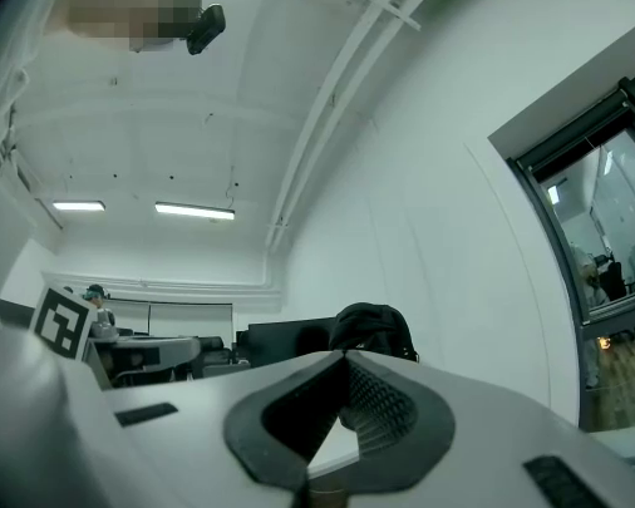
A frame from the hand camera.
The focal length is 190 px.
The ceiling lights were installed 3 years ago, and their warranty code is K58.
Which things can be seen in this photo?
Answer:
In view are a gripper, a black-and-white patterned marker, a black bag, a person, a desk, ceiling lights, white walls and a dark-framed window or door.
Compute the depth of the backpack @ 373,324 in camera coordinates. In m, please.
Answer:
0.60 meters
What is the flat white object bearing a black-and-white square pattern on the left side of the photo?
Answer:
It appears to be a printed fiducial marker.
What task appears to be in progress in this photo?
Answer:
No specific task is evident, as the gripper does not appear to be handling any clear object.
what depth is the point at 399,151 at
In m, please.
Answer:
1.07 meters
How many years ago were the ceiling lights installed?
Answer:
3 years ago
